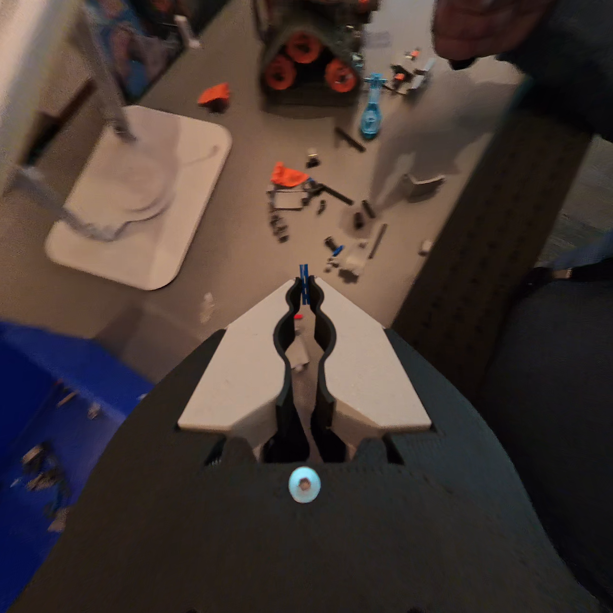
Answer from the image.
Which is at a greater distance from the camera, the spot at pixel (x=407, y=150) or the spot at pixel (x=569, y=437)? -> the spot at pixel (x=407, y=150)
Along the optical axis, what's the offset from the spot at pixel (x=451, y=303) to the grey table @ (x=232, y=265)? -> 0.039 m
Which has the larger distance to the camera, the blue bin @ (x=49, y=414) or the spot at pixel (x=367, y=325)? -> the blue bin @ (x=49, y=414)
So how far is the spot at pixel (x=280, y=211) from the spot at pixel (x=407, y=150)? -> 0.174 m
